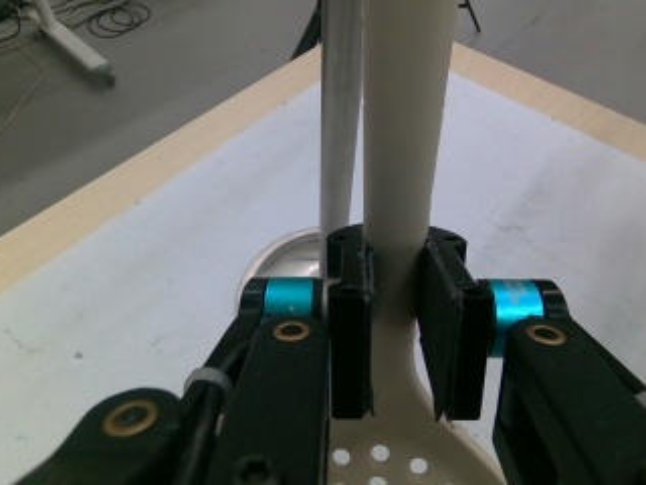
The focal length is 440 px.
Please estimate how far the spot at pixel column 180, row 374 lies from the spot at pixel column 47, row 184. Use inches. approx. 47.9 inches
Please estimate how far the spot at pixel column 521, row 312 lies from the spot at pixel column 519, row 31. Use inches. approx. 86.9 inches
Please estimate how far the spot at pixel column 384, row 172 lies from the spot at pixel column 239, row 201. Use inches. approx. 13.8 inches
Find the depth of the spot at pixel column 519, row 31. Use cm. approx. 188.0 centimeters
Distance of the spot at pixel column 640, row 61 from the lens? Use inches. approx. 69.4 inches
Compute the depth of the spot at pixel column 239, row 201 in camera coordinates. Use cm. approx. 42.4 centimeters
